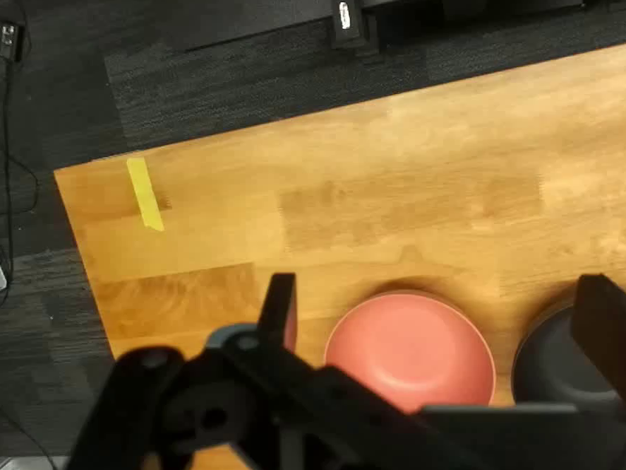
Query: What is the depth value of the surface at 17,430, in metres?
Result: About 1.89 m.
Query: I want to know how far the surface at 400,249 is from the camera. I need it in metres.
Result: About 0.55 m.
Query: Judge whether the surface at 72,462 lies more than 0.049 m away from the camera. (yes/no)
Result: Yes.
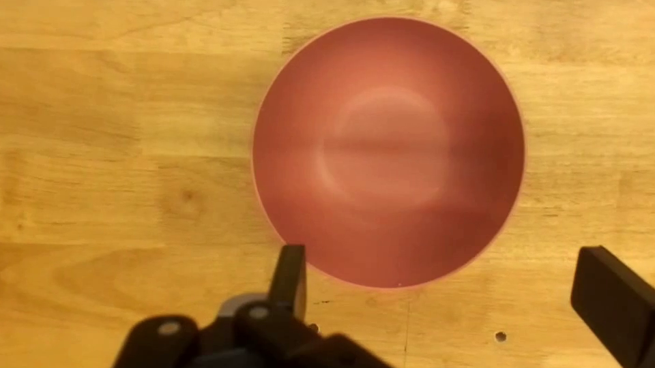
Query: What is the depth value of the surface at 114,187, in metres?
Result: About 0.41 m.
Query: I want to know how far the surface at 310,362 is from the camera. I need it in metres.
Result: About 0.09 m.
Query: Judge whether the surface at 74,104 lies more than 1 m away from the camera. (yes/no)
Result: No.
